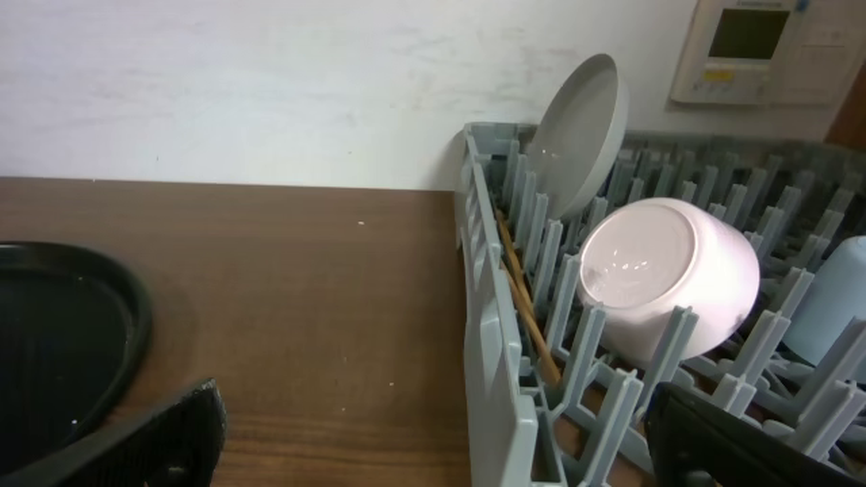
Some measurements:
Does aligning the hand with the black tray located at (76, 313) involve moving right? No
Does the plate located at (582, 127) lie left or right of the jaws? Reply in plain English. In the photo, the plate located at (582, 127) is found to the right of the gripper.
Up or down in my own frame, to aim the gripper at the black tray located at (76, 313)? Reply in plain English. In gripper coordinates, the vertical direction toward the black tray located at (76, 313) is down.
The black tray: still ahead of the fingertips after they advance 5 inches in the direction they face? Yes
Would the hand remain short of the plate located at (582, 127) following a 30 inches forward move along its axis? No
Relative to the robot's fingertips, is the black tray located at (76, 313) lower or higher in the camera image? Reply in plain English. In the camera image, the black tray located at (76, 313) appears higher than the robot's fingertips.
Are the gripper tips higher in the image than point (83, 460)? Yes.
